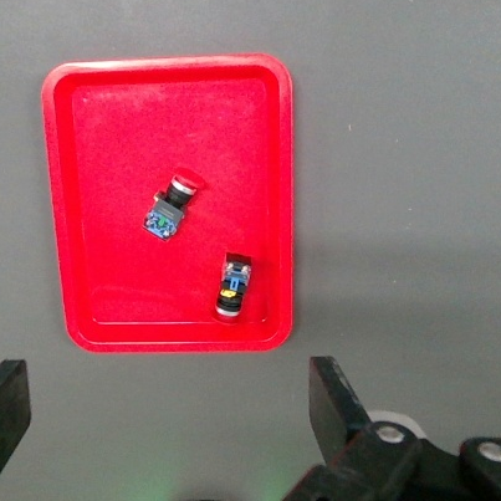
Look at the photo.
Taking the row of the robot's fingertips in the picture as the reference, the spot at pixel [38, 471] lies below it.
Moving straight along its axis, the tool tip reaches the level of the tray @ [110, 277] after 41.6 cm.
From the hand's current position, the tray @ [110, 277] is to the left.
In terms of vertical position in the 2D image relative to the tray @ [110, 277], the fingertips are further down.
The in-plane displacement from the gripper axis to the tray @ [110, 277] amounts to 10.1 cm left and 5.9 cm down.
